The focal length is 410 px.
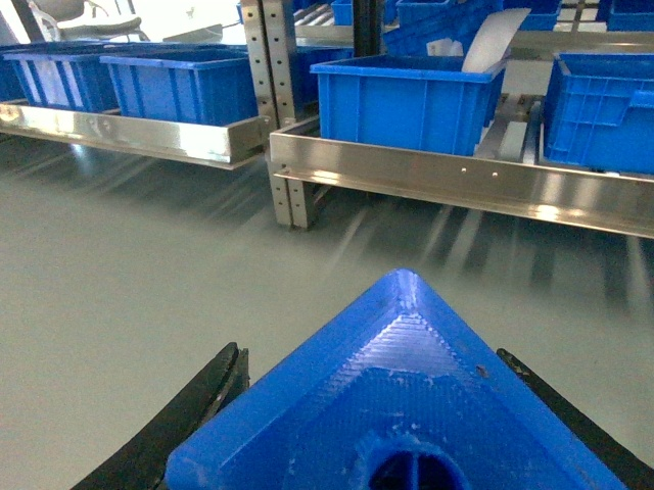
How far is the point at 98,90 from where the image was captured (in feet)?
4.101

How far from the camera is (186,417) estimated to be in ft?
0.237

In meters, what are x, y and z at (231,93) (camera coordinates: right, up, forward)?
(-0.276, 0.440, 1.108)

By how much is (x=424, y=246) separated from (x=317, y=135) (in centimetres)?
45.0

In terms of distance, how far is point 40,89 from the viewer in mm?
1327

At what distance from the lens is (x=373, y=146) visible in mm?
865

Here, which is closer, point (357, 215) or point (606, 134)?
point (606, 134)

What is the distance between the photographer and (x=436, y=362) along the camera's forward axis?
0.210ft

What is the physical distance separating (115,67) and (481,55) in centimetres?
98.3

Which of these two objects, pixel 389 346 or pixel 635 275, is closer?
pixel 389 346

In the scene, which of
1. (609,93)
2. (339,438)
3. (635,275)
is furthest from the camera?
(635,275)

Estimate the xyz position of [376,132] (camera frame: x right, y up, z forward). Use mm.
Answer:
(90, 262, 867)

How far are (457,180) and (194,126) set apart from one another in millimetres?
665

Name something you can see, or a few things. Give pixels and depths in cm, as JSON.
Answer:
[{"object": "shelf", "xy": [460, 178], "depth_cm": 81.9}, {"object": "perforated steel post", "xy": [281, 102], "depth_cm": 105.5}, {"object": "white sheet", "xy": [491, 42], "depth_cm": 106.1}]

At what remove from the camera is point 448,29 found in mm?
1173

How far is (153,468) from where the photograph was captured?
0.064m

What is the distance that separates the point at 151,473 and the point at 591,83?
34.61 inches

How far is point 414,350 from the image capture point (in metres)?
0.065
